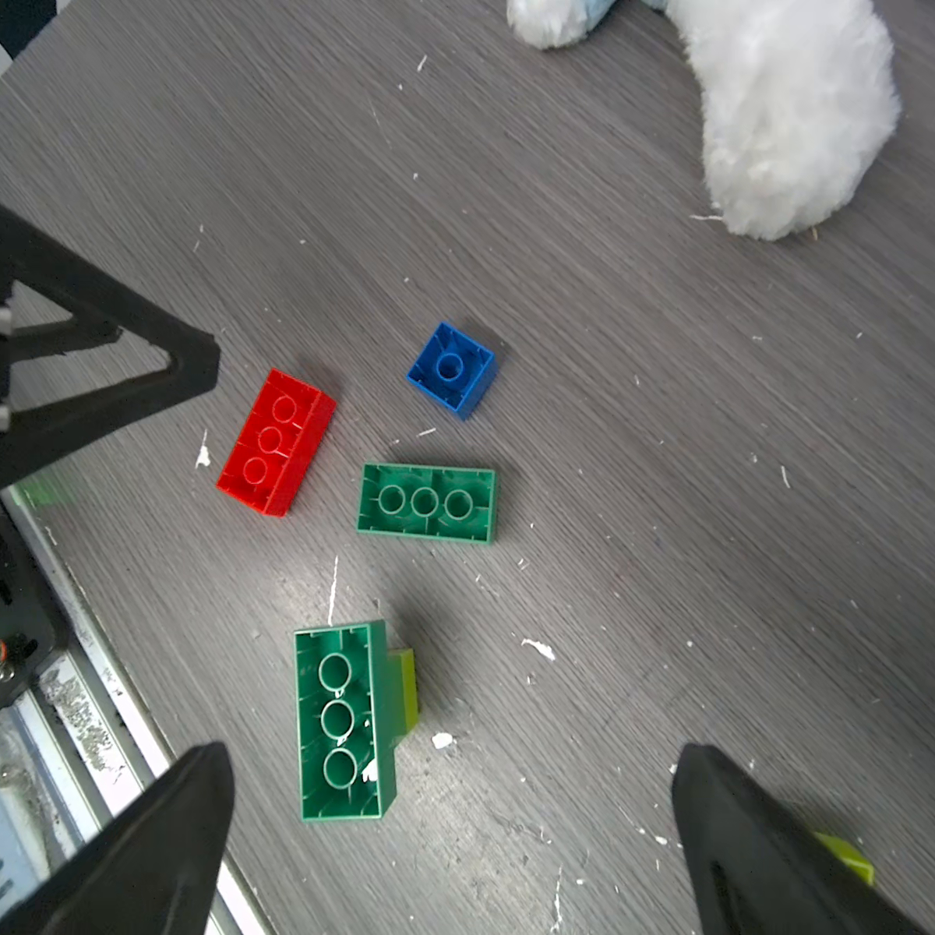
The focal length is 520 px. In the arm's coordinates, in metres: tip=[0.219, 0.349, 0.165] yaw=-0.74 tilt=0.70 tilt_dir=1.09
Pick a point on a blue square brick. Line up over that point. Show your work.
Blue square brick: pixel (451, 372)
Spot straight below the gripper: (537, 663)
Gap right in the picture ≈ -0.038 m
Gap up in the picture ≈ 0.128 m
Picture right, in the arm's axes = (cos(yaw), sin(yaw)) = (cos(-0.74), sin(-0.74)) = (0.738, -0.674)
Picture up, in the arm's axes = (-sin(yaw), cos(yaw)) = (0.674, 0.738)
Move = gap right × picture right + gap up × picture up = -0.038 × (0.738, -0.674) + 0.128 × (0.674, 0.738) = (0.058, 0.120) m
New position = tip + move = (0.219, 0.349) + (0.058, 0.120) = (0.277, 0.469) m
Length of the move = √(0.058² + 0.120²) = 0.133 m
Lined up already (within 0.02 m)? 0.133 ≥ 0.02, so no
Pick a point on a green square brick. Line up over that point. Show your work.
Green square brick: pixel (420, 501)
Spot straight below the gripper: (537, 663)
Gap right in the picture ≈ -0.051 m
Gap up in the picture ≈ 0.068 m
Picture right, in the arm's axes = (cos(yaw), sin(yaw)) = (cos(-0.74), sin(-0.74)) = (0.738, -0.674)
Picture up, in the arm's axes = (-sin(yaw), cos(yaw)) = (0.674, 0.738)
Move = gap right × picture right + gap up × picture up = -0.051 × (0.738, -0.674) + 0.068 × (0.674, 0.738) = (0.008, 0.085) m
New position = tip + move = (0.219, 0.349) + (0.008, 0.085) = (0.227, 0.434) m
Length of the move = √(0.008² + 0.085²) = 0.085 m
Lined up already (within 0.02 m)? 0.085 ≥ 0.02, so no
